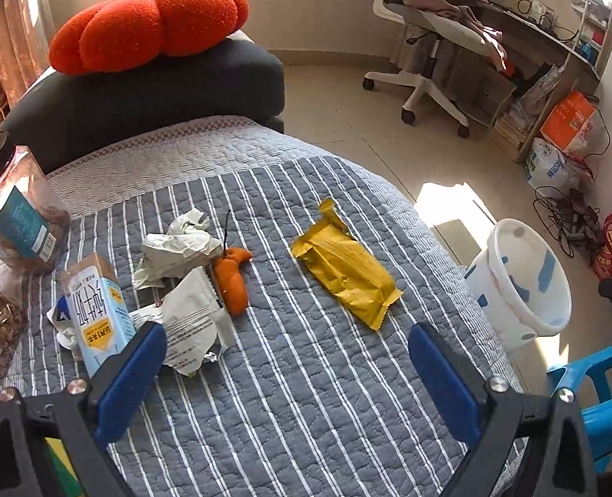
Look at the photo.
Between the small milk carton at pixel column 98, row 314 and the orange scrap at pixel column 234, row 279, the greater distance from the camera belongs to the orange scrap.
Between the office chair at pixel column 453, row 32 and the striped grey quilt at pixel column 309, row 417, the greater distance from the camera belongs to the office chair.
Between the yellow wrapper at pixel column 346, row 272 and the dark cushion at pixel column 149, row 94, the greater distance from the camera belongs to the dark cushion.
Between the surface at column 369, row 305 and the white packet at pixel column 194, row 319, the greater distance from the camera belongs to the surface at column 369, row 305.
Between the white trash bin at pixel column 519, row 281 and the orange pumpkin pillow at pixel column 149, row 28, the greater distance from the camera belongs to the white trash bin.
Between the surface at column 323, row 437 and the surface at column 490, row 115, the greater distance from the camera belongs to the surface at column 490, row 115.
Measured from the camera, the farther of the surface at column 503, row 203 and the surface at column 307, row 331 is the surface at column 503, row 203.
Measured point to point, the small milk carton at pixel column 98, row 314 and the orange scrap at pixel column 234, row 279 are 12.7 cm apart.
